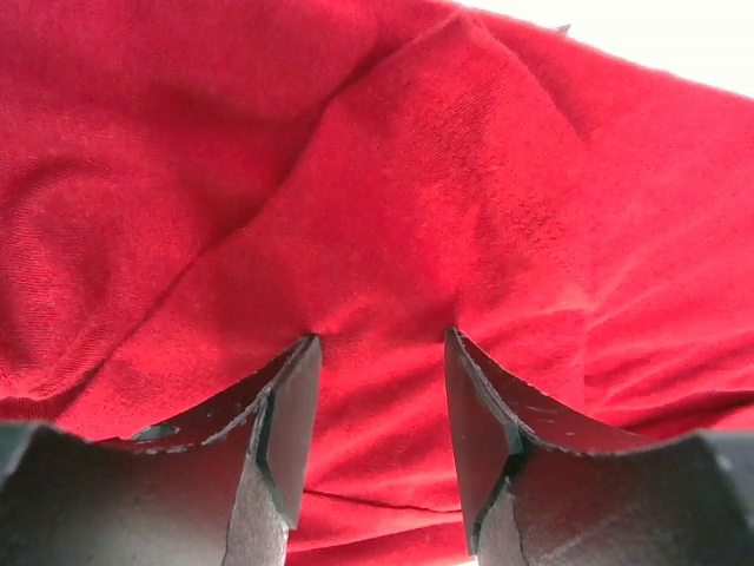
- How long is a straight line from the fingertips to the cloth at pixel (389, 177)? Round it.
- 2 inches
